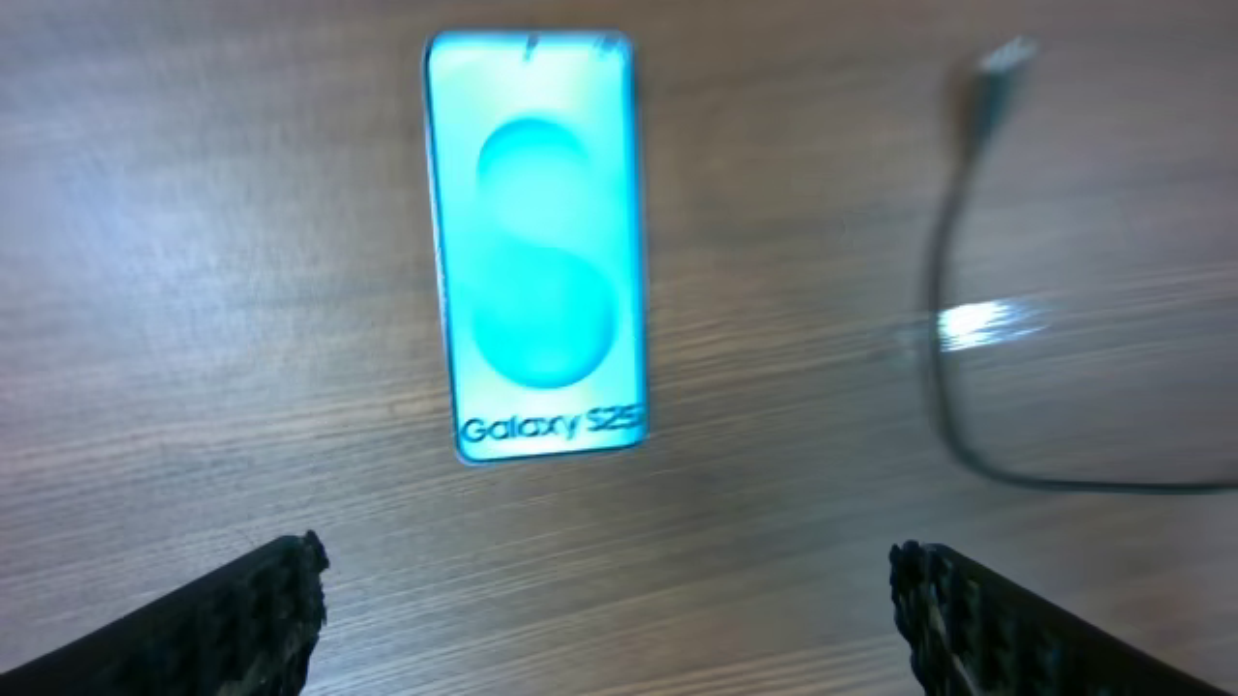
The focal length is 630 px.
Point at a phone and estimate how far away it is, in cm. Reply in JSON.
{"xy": [530, 95], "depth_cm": 21.1}
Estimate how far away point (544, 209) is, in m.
0.217
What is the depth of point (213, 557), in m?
0.220
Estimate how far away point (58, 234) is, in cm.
20.0
